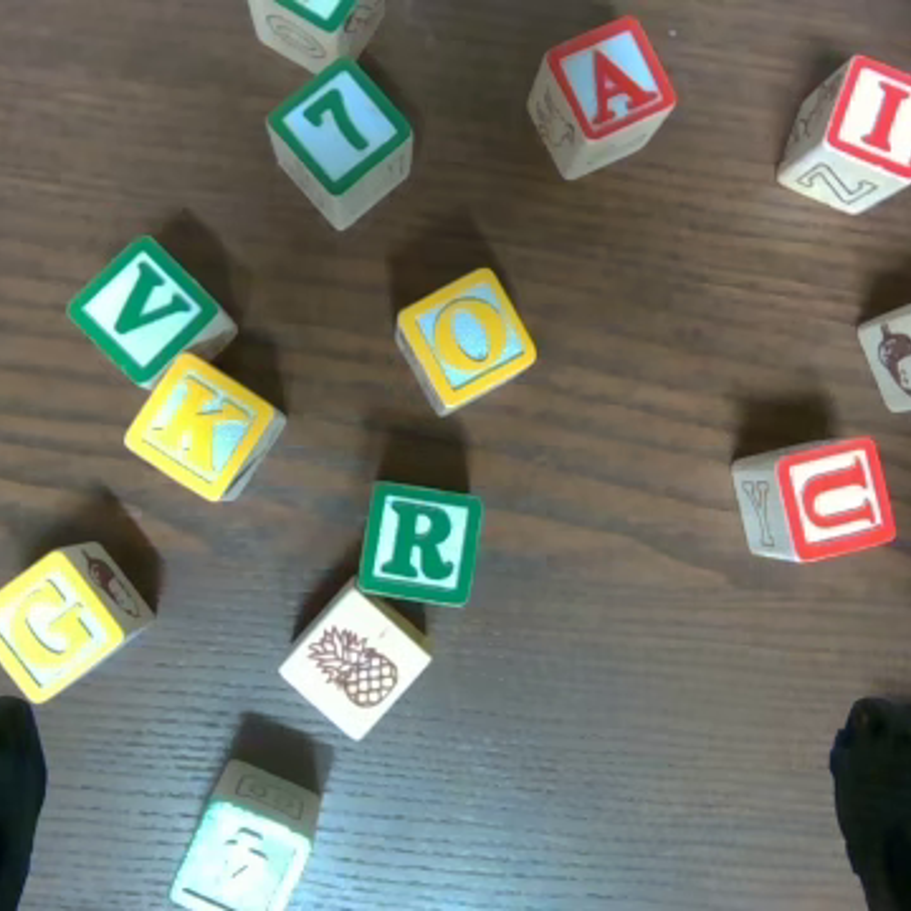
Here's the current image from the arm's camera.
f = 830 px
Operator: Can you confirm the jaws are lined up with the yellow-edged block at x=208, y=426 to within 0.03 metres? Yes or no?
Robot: No
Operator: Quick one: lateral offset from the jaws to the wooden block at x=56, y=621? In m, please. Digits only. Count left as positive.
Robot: +0.097
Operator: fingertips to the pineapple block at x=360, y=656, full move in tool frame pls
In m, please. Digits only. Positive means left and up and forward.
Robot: (+0.018, -0.072, +0.102)
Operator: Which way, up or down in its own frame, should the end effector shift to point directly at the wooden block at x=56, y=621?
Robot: down
